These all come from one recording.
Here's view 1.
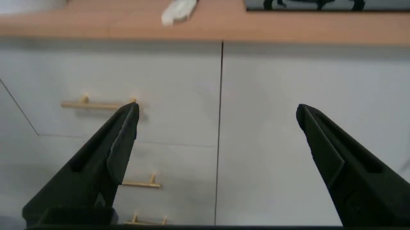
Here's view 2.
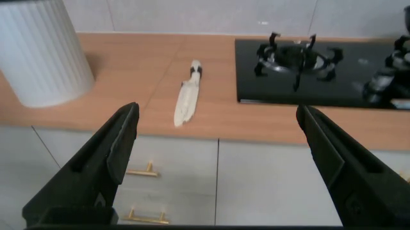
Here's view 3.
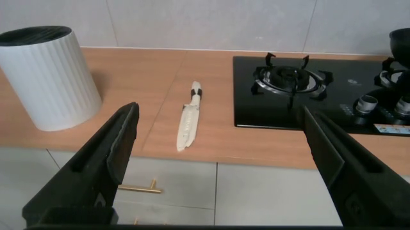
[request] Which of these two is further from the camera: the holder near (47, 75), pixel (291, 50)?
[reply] pixel (291, 50)
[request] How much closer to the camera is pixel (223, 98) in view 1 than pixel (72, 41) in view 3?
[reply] 89 millimeters
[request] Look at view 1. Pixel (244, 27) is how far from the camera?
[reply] 268 millimeters
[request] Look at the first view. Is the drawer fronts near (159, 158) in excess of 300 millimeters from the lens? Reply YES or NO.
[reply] YES
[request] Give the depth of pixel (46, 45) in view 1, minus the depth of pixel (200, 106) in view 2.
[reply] -125 millimeters
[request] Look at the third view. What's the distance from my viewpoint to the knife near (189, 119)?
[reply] 448 millimeters
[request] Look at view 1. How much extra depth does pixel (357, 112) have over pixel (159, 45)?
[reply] 51 millimeters
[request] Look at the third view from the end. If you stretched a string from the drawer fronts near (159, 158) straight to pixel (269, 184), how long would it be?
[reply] 282 millimeters
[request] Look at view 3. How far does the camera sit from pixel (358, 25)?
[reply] 774 millimeters
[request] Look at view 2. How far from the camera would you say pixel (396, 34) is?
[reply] 776 millimeters
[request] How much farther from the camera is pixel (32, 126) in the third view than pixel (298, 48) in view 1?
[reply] 201 millimeters
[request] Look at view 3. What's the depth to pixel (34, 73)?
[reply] 397 millimeters
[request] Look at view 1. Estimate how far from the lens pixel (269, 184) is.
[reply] 523 millimeters
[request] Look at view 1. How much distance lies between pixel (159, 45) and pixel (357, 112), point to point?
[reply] 339 millimeters
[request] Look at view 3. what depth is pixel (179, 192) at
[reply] 573 millimeters
